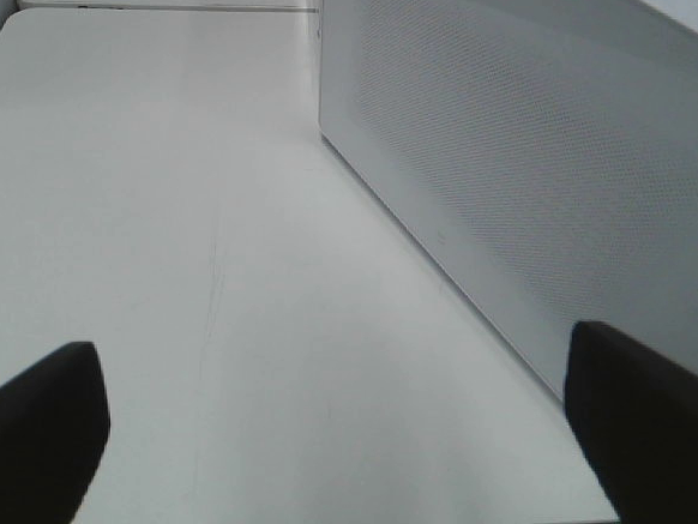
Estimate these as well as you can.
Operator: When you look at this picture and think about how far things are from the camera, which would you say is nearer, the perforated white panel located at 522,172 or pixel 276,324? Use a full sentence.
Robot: Between the perforated white panel located at 522,172 and pixel 276,324, the lens is nearest to the perforated white panel located at 522,172.
